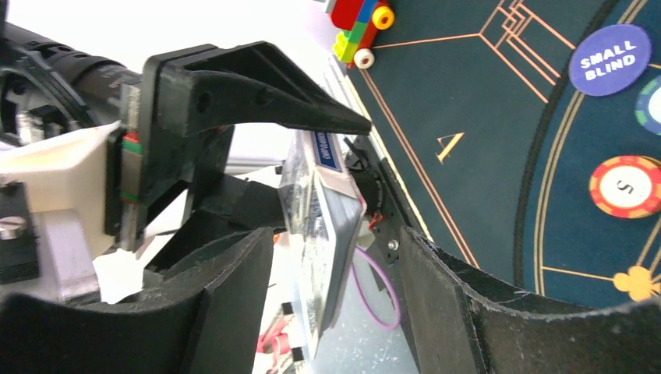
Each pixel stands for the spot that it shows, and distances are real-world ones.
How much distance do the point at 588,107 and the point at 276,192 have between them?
0.238 meters

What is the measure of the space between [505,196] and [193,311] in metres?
0.308

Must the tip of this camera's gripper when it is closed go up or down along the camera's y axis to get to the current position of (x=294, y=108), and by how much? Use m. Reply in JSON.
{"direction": "up", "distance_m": 0.065}

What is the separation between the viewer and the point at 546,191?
0.277 meters

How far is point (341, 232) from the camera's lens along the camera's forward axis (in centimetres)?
12.6

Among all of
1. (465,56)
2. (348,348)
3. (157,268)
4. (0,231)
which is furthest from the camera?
(348,348)

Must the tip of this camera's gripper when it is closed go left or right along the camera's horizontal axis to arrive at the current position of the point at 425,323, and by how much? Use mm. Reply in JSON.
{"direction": "right", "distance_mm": 29}

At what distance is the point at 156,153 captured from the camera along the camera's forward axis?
0.130 m

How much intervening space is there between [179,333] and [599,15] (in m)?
0.323

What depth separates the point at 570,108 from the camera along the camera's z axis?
0.851ft

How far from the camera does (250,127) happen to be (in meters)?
0.700

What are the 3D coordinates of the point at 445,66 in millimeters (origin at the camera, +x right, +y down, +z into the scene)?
(123, -141, 381)

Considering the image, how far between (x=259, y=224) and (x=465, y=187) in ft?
0.786

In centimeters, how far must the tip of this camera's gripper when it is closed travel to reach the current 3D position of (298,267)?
2.4

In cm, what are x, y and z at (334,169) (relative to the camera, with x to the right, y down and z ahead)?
(-0.1, -1.0, 14.9)

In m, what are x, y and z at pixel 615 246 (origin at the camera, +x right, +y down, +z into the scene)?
(0.195, 0.038, 0.234)

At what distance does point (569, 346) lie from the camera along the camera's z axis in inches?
1.76

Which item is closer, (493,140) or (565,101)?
(565,101)

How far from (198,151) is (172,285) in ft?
0.335

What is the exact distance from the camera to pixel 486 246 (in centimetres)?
33.3

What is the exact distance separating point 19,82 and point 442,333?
19.3 cm

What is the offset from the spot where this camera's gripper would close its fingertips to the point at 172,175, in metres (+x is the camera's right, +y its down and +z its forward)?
(-0.072, -0.033, 0.004)

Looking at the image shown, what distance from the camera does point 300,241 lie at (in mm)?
162

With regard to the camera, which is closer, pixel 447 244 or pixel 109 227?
pixel 109 227

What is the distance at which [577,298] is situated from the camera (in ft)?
0.840

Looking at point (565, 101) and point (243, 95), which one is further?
point (565, 101)

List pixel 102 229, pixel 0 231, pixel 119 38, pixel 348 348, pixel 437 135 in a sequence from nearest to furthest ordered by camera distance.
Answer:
pixel 0 231
pixel 102 229
pixel 437 135
pixel 119 38
pixel 348 348
